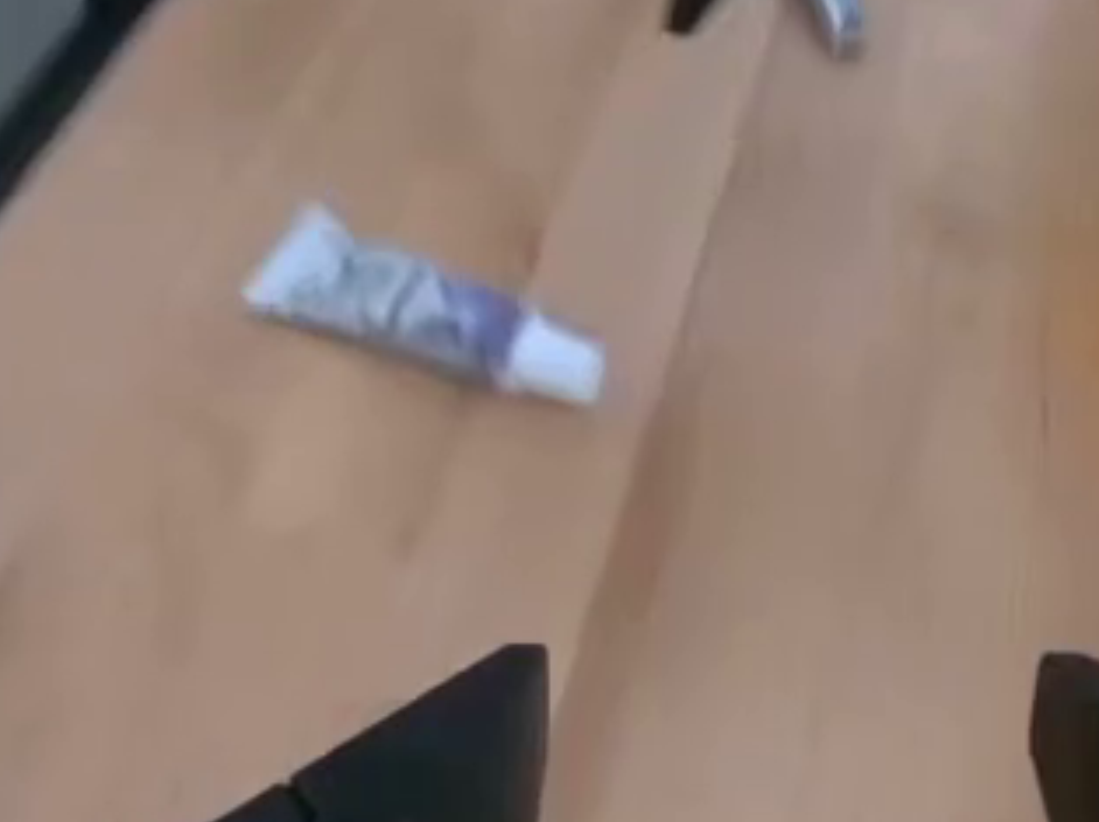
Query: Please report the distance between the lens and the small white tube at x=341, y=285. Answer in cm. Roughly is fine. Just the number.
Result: 31
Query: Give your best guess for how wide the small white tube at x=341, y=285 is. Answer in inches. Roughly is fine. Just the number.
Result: 1
